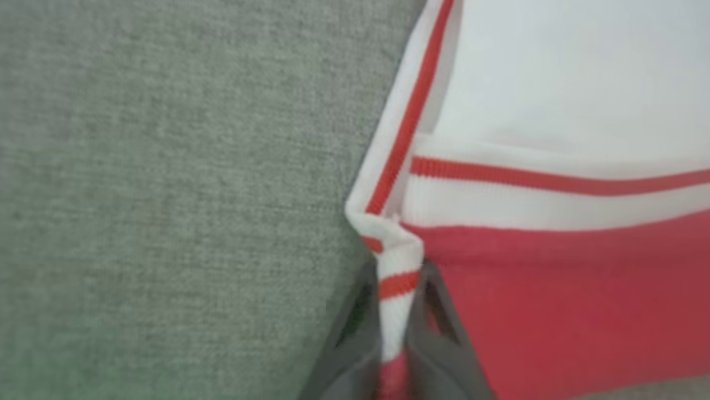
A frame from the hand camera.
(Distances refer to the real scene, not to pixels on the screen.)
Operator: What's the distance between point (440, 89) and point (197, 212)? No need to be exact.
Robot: 6 cm or so.
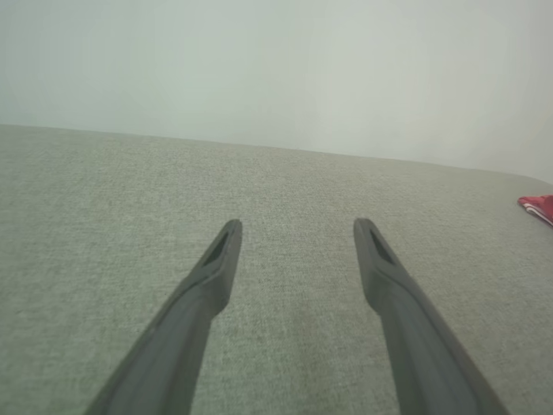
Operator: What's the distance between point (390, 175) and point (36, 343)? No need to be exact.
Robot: 33 cm or so.
